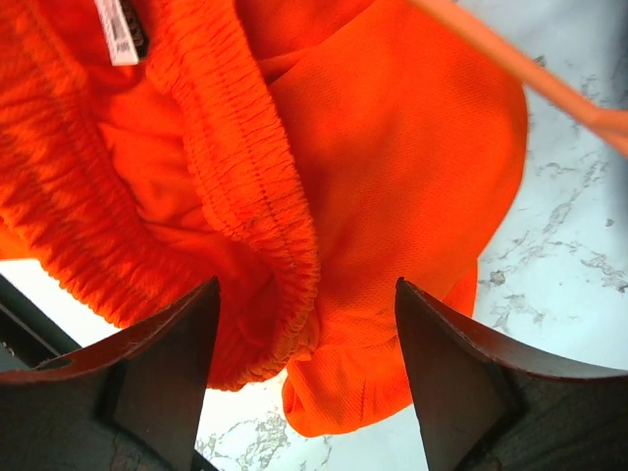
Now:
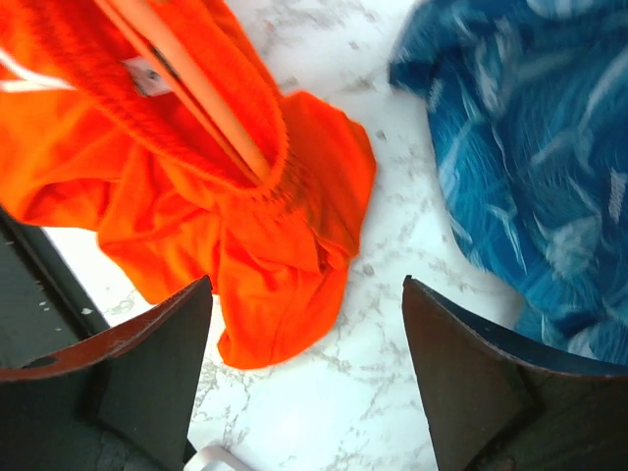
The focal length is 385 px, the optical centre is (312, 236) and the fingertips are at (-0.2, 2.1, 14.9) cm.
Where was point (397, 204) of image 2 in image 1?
[551, 179]
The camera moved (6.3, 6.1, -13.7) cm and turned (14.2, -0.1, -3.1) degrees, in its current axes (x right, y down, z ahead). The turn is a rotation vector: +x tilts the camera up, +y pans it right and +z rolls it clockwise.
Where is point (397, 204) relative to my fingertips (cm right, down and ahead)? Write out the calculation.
In image 1: (551, 179)
Lens distortion: small
With the camera's turn undone = (551, 179) rotated by (-14.2, 0.1, 3.1) degrees = (552, 288)
Shift in x = 552 - 397 = 155 px
Pixels from centre = 552 - 312 = 240 px
Depth = (focal length * move right - pixels from centre * move ahead) / shift = (385 * 6.3 - 240 * (-13.7)) / 155 = (2425.5 - (-3288)) / 155 = 5713.5 / 155 = 36.9 cm
Right of the camera = (x - centre x) * depth / focal length = (397 - 312) * 36.9 / 385 = 8.1 cm
Down from the camera = (y - centre y) * depth / focal length = (204 - 236) * 36.9 / 385 = -3.1 cm
Offset = (right, down, depth) - fingertips = (8.1, -3.1, 36.9) - (-0.2, 2.1, 14.9) = (8.3, -5.2, 22.0) cm
Between the fingers? no
